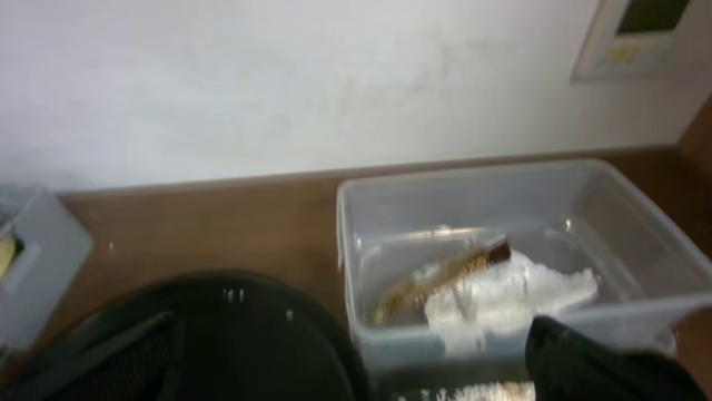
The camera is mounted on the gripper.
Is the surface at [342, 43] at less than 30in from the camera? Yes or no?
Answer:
Yes.
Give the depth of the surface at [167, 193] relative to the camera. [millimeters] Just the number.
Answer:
570
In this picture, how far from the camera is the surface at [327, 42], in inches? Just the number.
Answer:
18.0
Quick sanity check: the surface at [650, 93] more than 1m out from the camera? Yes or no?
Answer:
No.
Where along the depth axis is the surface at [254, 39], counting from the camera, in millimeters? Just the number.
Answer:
448
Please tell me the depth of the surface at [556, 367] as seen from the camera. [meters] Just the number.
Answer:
0.081
